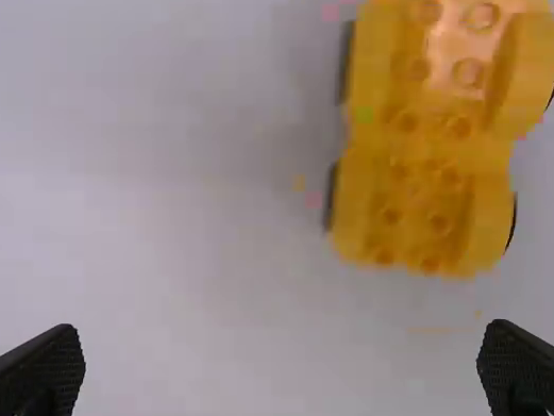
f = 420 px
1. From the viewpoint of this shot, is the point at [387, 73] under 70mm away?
Nope.
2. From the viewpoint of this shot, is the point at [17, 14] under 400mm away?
Yep.
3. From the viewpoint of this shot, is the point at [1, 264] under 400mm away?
Yep.
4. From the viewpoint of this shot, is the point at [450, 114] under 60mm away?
Nope.
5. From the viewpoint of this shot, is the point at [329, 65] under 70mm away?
Nope.
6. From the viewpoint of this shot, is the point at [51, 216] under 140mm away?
Nope.
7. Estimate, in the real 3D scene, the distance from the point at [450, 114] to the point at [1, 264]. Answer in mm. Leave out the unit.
219
